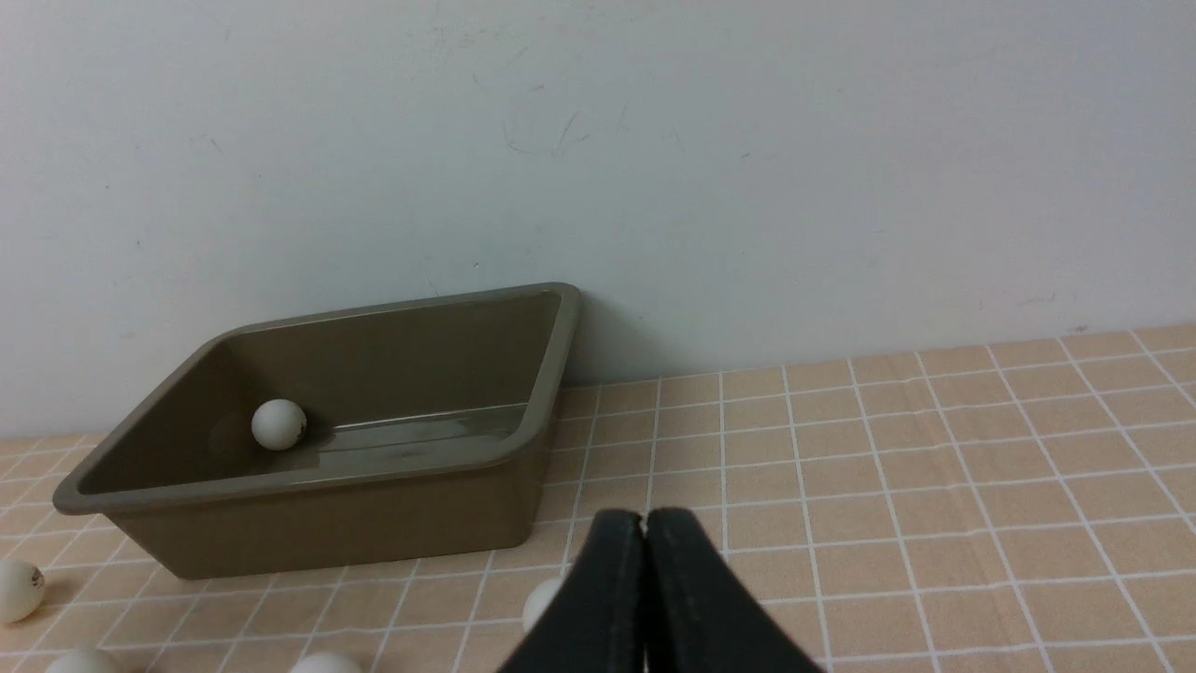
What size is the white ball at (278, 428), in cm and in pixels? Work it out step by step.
Real span ≈ 3.9 cm
Opposite edges: (278, 399), (278, 450)
Span in pixels = 450 - 399 = 51 px
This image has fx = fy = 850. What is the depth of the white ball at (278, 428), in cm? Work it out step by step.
Distance = focal length * real span / span in pixels = 850 * 3.9 / 51 = 65.0 cm
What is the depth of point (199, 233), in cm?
66.2
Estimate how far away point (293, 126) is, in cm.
60.6
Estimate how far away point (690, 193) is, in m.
0.60
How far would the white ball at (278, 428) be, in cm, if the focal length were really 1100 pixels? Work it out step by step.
Distance = focal length * real span / span in pixels = 1100 * 3.9 / 51 = 84.1 cm
